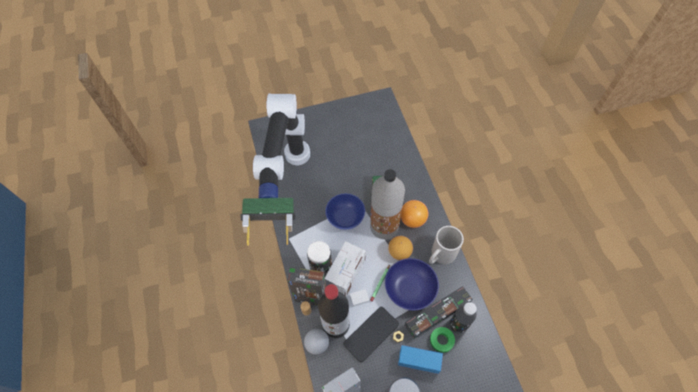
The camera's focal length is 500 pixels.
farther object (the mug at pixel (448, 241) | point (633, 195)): point (633, 195)
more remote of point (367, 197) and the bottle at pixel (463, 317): point (367, 197)
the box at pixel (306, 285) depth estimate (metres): 1.28
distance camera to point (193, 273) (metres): 2.16
